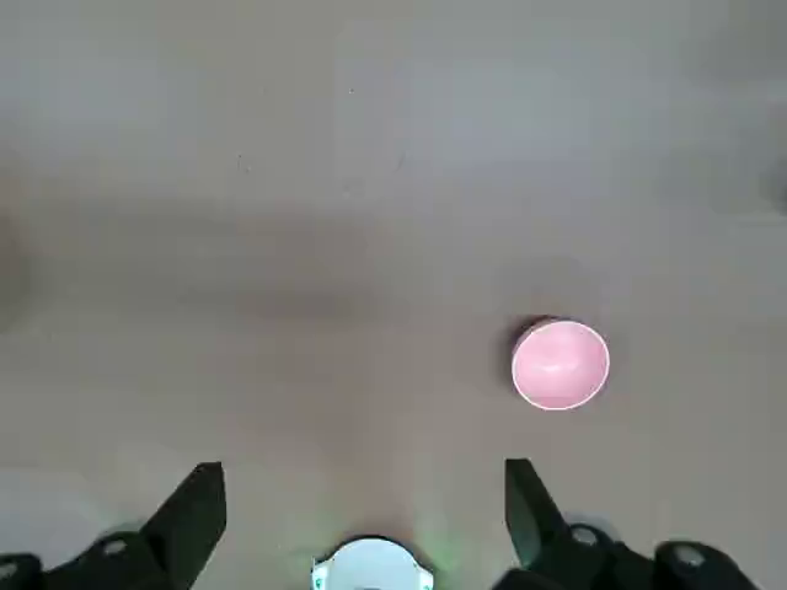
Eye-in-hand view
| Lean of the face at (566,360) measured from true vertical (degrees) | 78 |
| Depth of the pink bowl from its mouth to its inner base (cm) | 2.7 |
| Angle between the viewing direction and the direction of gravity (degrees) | 16 |
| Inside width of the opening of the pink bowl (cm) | 11.9 |
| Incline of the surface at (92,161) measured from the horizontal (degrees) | 0 |
